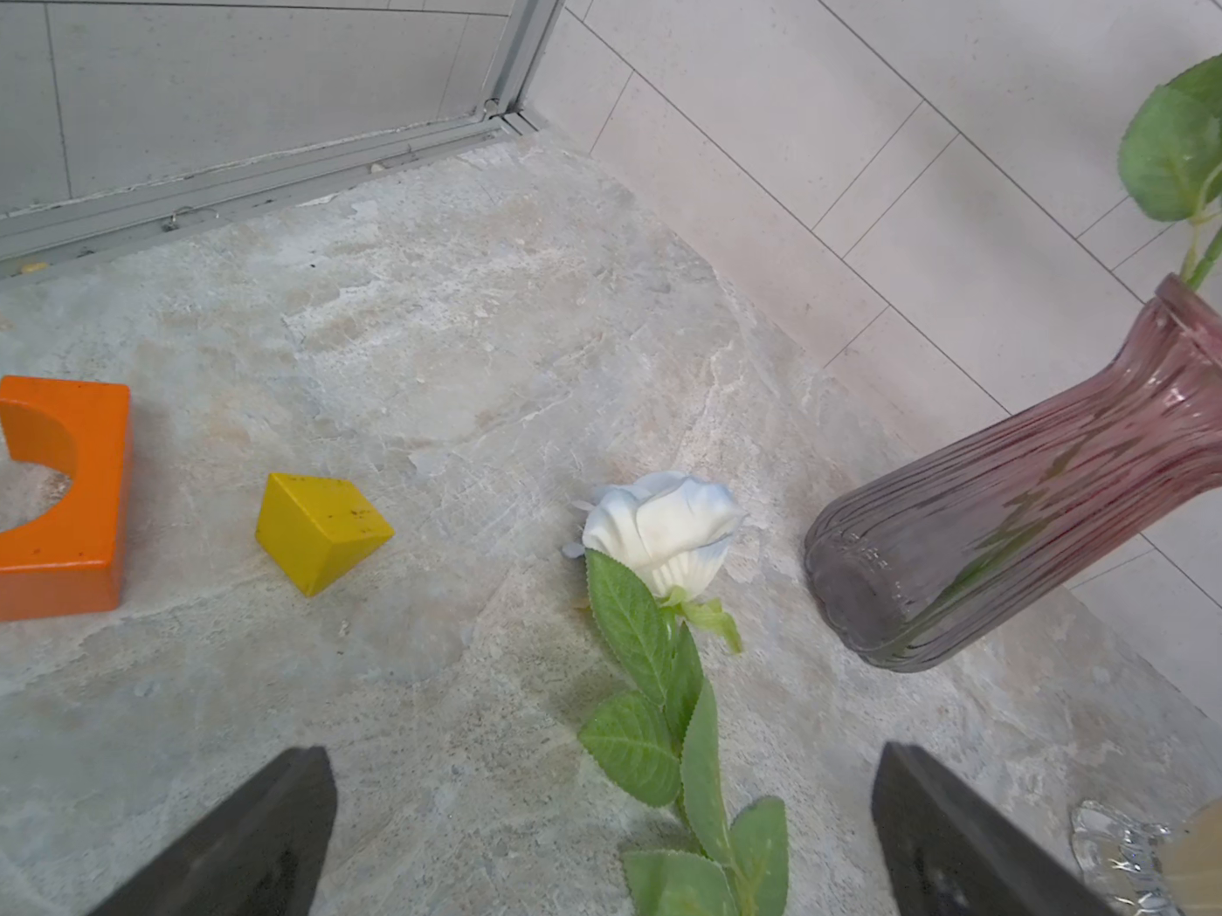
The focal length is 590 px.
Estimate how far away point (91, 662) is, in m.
0.165
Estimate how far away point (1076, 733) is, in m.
0.403
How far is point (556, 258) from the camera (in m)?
0.409
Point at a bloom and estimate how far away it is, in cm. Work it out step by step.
Position in the image: (657, 522)
Edges: (608, 487), (723, 562)
Size in the image = sqrt((723 - 608)^2 + (562 - 487)^2) = 137 px
Real size ≈ 5.7 cm
Distance = focal length * real size / size in the image = 590 * 5.7 / 137 = 24.5 cm
